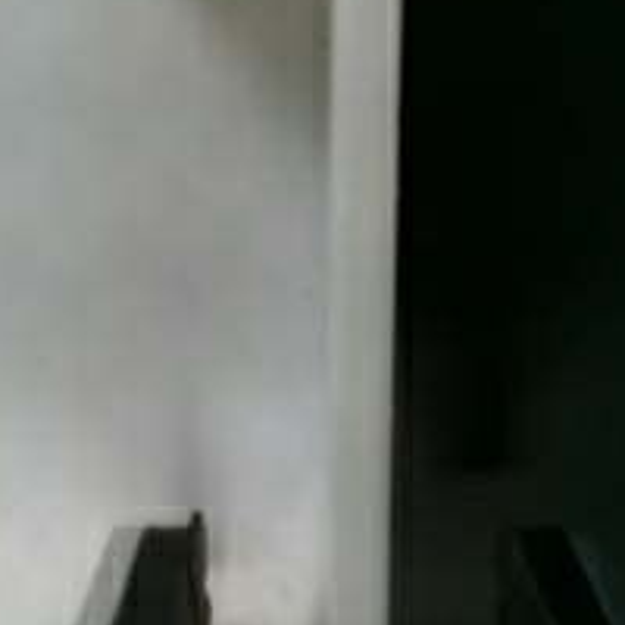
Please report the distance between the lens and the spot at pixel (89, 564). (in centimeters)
9.6
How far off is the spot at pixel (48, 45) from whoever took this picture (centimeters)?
8.0
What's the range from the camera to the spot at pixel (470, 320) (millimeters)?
92
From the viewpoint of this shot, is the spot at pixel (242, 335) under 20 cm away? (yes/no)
yes
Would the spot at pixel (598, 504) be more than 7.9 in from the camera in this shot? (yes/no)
no
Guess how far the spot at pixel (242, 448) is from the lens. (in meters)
0.094
